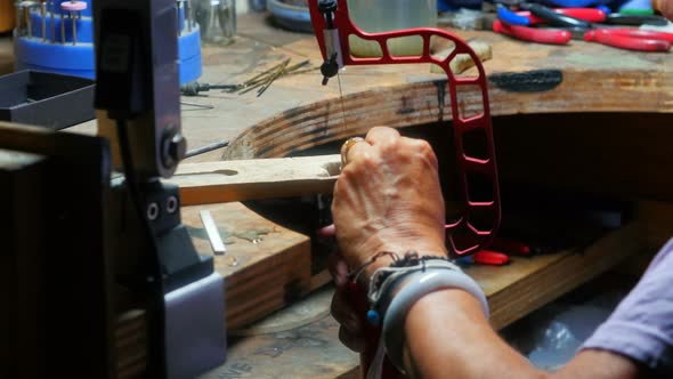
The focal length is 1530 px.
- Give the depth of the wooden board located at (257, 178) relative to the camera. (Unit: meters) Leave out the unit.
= 1.061
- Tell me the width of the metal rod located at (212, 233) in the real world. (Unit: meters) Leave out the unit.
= 0.008
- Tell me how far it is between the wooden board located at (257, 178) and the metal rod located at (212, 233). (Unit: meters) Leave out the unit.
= 0.049
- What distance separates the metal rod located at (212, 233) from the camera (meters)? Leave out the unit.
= 1.057
